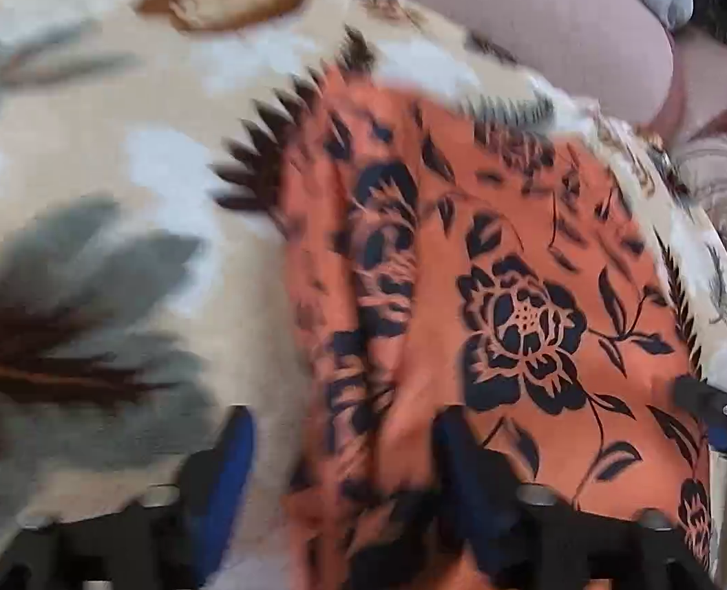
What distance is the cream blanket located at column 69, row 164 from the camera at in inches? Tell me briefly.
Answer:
6.1 inches, roughly.
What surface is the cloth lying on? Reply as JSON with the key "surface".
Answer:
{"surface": "cream fabric with a leaf print"}
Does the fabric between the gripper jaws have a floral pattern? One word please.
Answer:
Yes
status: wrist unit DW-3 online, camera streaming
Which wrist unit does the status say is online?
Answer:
Wrist unit DW-3
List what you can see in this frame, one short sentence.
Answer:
An orange cloth with dark flowers, a cream leaf-print fabric under it, dark gripper jaws with some blue, and something pinkish at the top right.
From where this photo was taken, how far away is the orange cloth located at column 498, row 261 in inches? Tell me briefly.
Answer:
About 6.5 inches from the camera.
